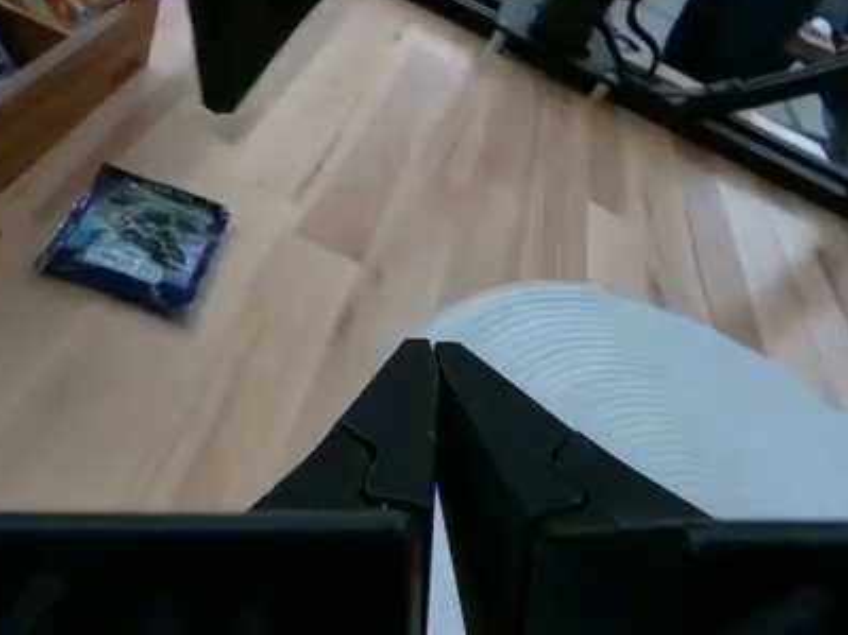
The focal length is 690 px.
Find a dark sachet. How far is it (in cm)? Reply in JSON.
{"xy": [132, 245], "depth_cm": 30.1}
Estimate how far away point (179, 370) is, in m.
0.270
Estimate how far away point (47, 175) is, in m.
0.317
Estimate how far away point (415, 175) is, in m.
0.434
